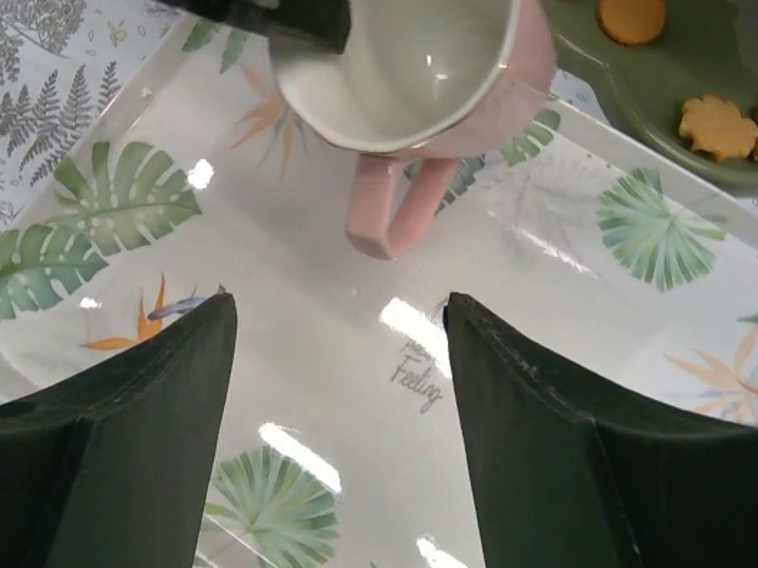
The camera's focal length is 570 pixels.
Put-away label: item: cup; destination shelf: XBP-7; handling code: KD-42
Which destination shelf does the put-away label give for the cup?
The label gives shelf XBP-7 for the cup.
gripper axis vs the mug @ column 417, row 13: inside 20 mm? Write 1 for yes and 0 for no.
0
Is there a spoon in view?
No, there isn't
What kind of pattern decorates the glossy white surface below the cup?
Tropical leaves and orange flowers
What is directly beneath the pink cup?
A glossy white tray
